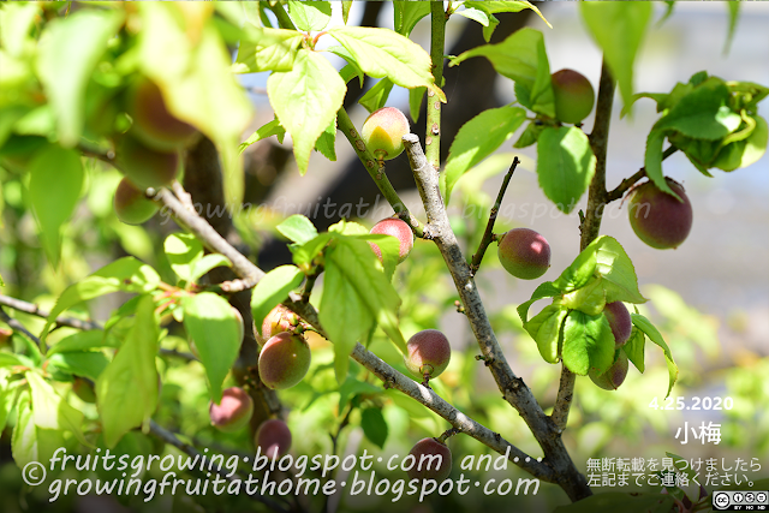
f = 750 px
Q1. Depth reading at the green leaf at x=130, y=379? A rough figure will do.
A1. 25cm

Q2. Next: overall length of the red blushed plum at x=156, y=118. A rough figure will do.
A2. 2cm

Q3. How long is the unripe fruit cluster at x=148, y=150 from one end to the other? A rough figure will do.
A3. 4cm

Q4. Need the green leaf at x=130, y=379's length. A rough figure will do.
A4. 5cm

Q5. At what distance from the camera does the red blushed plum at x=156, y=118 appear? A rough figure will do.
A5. 19cm

